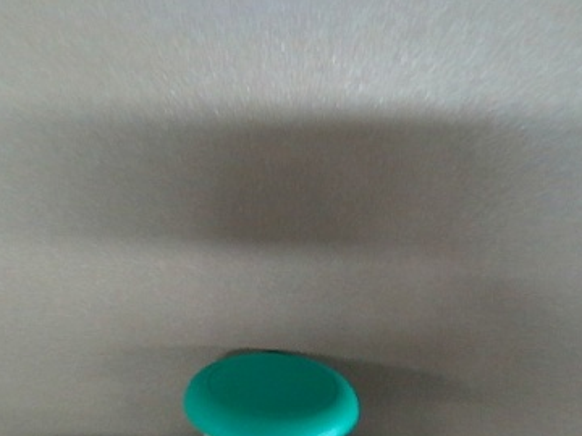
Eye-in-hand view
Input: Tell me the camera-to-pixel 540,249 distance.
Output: The depth is 14.3 centimeters.
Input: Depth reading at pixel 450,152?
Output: 14.3 centimeters.
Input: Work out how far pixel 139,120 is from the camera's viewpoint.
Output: Pixel 139,120 sits about 15.0 centimeters away.
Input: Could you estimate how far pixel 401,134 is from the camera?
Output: Looks like 14.3 centimeters.
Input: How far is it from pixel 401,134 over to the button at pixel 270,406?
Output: I'd say 6.7 centimeters.
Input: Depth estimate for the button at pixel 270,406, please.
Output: 13.1 centimeters from the camera.
